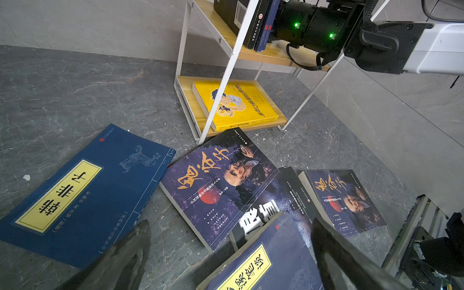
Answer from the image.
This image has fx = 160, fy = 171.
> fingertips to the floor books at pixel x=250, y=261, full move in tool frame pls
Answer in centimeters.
It's 2.8 cm right, 16.7 cm down and 7.3 cm forward.
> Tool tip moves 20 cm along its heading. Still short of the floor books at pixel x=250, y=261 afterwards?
no
